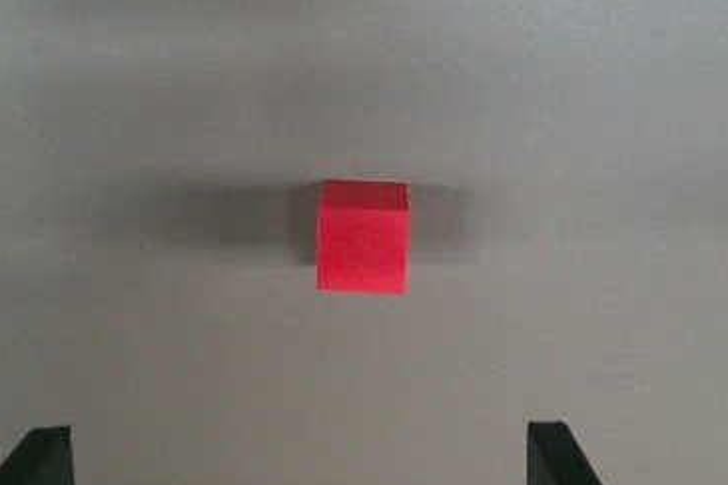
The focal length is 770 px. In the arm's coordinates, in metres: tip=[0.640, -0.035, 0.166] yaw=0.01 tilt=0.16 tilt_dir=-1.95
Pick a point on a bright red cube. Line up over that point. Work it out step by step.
Bright red cube: pixel (364, 236)
Going straight down, the gripper lands at: (341, 220)
Gap right in the image: about 0.009 m
Gap up in the image: about -0.006 m
Image right, in the arm's axes = (cos(yaw), sin(yaw)) = (cos(0.01), sin(0.01)) = (1.000, 0.010)
Image up, in the arm's axes = (-sin(yaw), cos(yaw)) = (-0.010, 1.000)
Move = gap right * image right + gap up * image up = 0.009 * (1.000, 0.010) + (-0.006) * (-0.010, 1.000) = (0.009, -0.006) m
Goal = tip + move = (0.640, -0.035) + (0.009, -0.006) = (0.649, -0.041) m
Distance to move = sqrt(0.009^2 + (-0.006)^2) = 0.011 m
Lined up already (within 0.02 m)? 0.011 < 0.02, so yes
